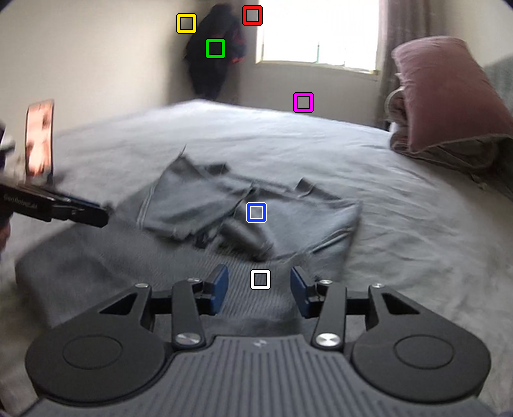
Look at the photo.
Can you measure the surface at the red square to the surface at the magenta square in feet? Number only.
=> 4.1
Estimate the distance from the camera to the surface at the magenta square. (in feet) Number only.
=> 7.5
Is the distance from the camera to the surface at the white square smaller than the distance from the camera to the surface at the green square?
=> Yes.
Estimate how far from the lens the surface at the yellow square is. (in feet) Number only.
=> 6.1
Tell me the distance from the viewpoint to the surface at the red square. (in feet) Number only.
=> 6.6
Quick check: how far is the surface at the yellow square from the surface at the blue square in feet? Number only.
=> 8.8
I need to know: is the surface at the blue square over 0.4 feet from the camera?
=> Yes.
